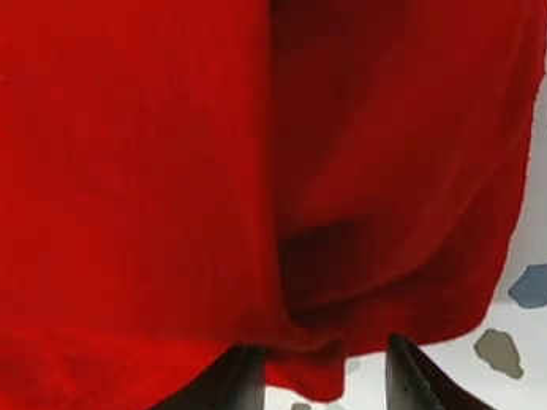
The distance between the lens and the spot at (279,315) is 123 millimetres.
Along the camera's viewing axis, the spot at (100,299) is 129 millimetres out.
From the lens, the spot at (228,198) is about 112 millimetres away.
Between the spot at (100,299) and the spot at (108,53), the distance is 50 millimetres.
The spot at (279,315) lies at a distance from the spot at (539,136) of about 64 millimetres.
